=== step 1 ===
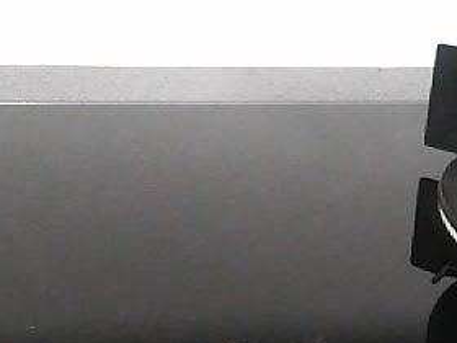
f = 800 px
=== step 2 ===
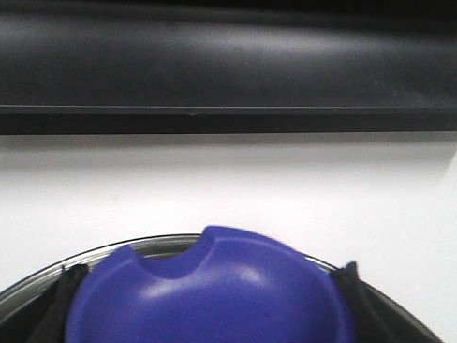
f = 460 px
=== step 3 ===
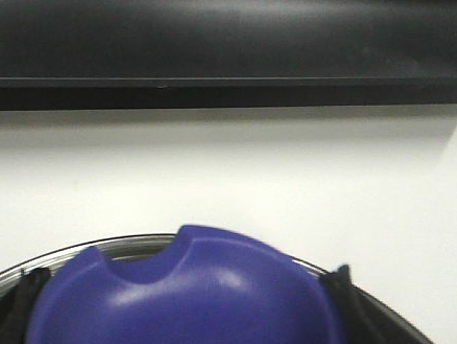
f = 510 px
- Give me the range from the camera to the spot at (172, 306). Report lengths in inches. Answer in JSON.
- {"value_in": 3.9}
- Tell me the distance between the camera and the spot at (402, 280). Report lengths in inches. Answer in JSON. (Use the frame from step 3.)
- {"value_in": 21.8}
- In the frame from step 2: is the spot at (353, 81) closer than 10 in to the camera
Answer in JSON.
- {"value": false}
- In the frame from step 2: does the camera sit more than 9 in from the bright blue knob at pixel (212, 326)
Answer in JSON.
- {"value": false}
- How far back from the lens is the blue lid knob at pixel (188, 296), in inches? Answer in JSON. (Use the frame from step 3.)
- {"value_in": 3.9}
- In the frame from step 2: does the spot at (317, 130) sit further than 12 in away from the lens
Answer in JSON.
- {"value": true}
